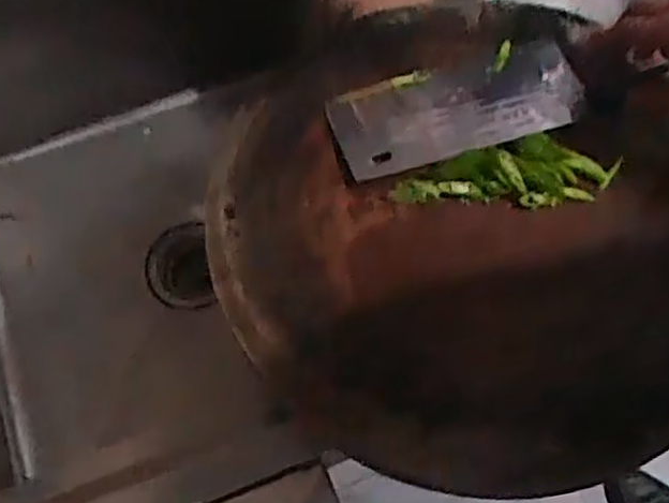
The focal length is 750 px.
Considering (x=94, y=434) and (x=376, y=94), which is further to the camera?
(x=94, y=434)

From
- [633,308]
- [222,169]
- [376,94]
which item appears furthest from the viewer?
[222,169]

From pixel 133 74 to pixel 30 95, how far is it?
5.84 inches

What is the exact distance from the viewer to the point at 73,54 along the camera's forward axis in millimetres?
904

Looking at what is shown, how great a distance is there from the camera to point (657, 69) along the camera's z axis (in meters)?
0.588

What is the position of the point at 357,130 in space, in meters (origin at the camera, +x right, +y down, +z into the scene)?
(0.019, -0.101, 0.622)

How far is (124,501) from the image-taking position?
521 millimetres

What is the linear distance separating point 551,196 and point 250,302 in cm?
24.6

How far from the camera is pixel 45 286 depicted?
954 mm

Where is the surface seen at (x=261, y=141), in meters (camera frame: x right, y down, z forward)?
(-0.061, -0.092, 0.624)

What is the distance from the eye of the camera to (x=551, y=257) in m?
0.580

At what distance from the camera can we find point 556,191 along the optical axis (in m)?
0.581

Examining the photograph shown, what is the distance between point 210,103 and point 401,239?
18.93 inches

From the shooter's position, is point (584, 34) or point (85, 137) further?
point (85, 137)

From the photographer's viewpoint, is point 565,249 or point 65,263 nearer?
point 565,249

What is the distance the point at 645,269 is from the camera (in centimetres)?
56.9

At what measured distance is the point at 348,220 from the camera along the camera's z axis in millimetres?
581

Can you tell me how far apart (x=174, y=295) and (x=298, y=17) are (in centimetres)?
34.9

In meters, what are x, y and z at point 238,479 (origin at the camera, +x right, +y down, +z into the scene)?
(-0.067, 0.160, 0.527)

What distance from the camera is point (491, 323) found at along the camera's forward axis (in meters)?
0.568

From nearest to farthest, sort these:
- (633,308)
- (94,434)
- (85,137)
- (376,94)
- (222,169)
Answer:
(633,308)
(376,94)
(222,169)
(94,434)
(85,137)

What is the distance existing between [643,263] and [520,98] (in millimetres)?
169

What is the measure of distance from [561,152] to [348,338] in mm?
217
